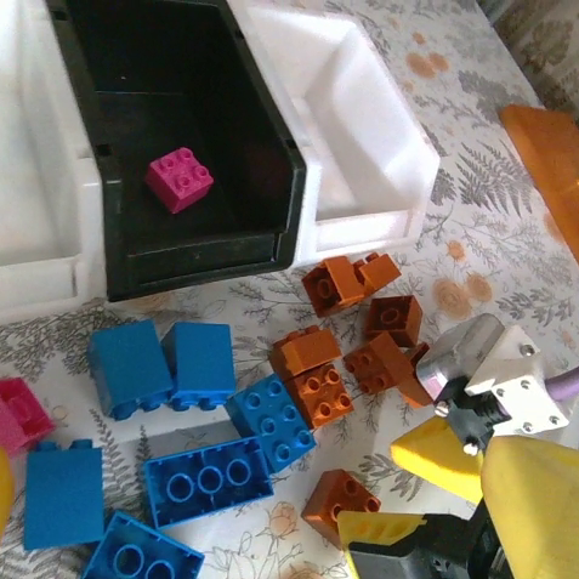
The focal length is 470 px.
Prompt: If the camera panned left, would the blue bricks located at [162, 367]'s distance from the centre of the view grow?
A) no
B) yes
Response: A

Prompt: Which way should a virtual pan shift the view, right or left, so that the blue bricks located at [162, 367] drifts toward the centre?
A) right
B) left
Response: B

